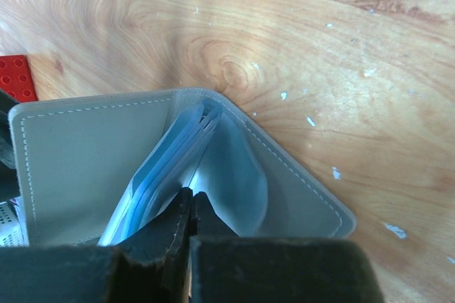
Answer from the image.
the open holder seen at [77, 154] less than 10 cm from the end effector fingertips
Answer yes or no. Yes
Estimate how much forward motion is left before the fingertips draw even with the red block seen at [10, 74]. About 18.6 cm
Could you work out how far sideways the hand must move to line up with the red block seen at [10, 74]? 20.5 cm left
